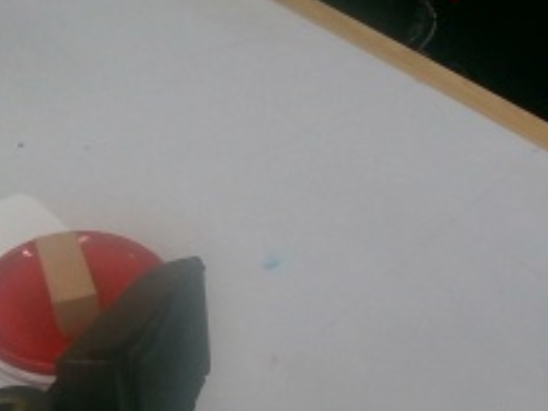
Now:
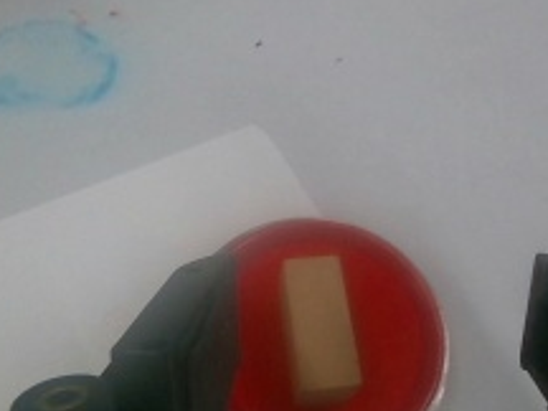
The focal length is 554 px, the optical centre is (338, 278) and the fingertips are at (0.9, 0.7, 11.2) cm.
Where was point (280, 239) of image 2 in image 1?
[37, 245]
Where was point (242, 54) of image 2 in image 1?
[7, 153]
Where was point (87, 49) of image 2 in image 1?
out of view
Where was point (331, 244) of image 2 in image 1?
[74, 241]
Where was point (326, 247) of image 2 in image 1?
[70, 243]
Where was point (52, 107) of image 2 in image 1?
out of view
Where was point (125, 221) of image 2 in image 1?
out of view
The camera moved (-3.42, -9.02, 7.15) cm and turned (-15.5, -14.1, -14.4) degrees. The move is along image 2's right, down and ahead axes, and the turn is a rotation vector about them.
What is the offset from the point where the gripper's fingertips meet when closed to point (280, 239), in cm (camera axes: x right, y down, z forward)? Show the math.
In image 1: (37, 245)
Lens distortion: small
With the camera's turn undone = (37, 245) rotated by (15.5, 14.1, 14.4) degrees = (216, 43)
Parallax in y = 43 - 239 = -196 px
Pixels from centre = 43 - 278 = -235 px
Depth = (focal length * move down - pixels from centre * move ahead) / parallax = (554 * (-9.02) - (-235) * 7.15) / (-196) = (-4997.08 - (-1680.25)) / (-196) = -3316.83 / (-196) = 16.9 cm
Right of the camera = (x - centre x) * depth / focal length = (280 - 338) * 16.9 / 554 = -1.8 cm
Down from the camera = (y - centre y) * depth / focal length = (239 - 278) * 16.9 / 554 = -1.2 cm
From the fingertips = (right, down, depth) - fingertips = (-1.8, -1.2, 16.9) - (0.9, 0.7, 11.2) = (-2.7, -1.9, 5.7) cm
Would closing now pinch that exact spot? no
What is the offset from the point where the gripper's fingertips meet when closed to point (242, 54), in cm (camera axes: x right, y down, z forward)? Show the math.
In image 1: (7, 153)
Lens distortion: small
With the camera's turn undone = (7, 153) rotated by (15.5, 14.1, 14.4) degrees = (203, -61)
Parallax in y = -61 - 54 = -115 px
Pixels from centre = -61 - 278 = -339 px
Depth = (focal length * move down - pixels from centre * move ahead) / parallax = (554 * (-9.02) - (-339) * 7.15) / (-115) = (-4997.08 - (-2423.85)) / (-115) = -2573.23 / (-115) = 22.4 cm
Right of the camera = (x - centre x) * depth / focal length = (242 - 338) * 22.4 / 554 = -3.9 cm
Down from the camera = (y - centre y) * depth / focal length = (54 - 278) * 22.4 / 554 = -9.1 cm
From the fingertips = (right, down, depth) - fingertips = (-3.9, -9.1, 22.4) - (0.9, 0.7, 11.2) = (-4.8, -9.8, 11.2) cm
Would closing now pinch that exact spot? no
